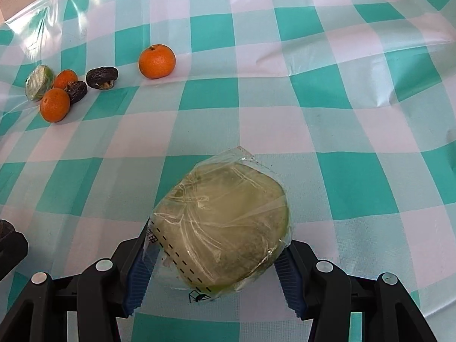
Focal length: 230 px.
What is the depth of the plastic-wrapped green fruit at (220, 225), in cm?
9.4
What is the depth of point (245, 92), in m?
0.22
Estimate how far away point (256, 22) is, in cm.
25.6
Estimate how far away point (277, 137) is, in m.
0.18
